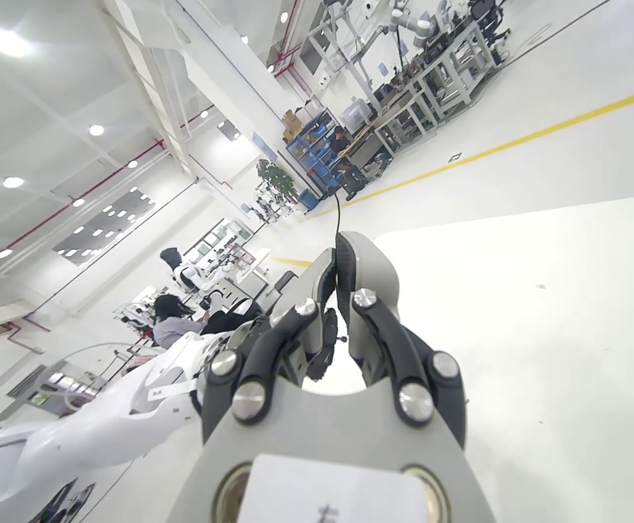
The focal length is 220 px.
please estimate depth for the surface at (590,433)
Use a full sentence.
From the viewpoint of this photo, the surface at (590,433) is 0.21 meters away.
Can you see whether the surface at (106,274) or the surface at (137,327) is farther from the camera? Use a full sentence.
Given the surface at (106,274) and the surface at (137,327), the farther one from the lens is the surface at (106,274).
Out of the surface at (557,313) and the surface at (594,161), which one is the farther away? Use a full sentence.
Between the surface at (557,313) and the surface at (594,161), the one lying at greater depth is the surface at (594,161).
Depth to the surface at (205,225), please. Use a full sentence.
The surface at (205,225) has a depth from the camera of 6.49 meters.
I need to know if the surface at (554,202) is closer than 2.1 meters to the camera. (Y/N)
Y
